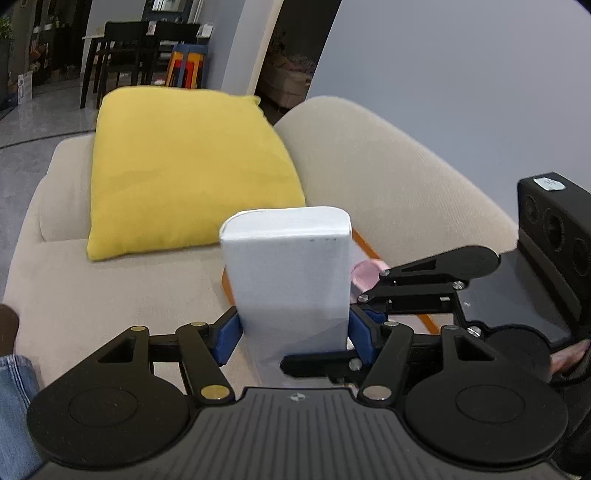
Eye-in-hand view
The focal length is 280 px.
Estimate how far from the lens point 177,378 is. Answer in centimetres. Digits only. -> 29.2
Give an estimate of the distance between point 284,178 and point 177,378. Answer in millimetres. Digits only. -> 399
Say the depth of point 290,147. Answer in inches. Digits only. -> 25.7
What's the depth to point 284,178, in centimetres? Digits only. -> 52.4
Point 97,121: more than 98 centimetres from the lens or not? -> no
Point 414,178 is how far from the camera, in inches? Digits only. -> 17.4
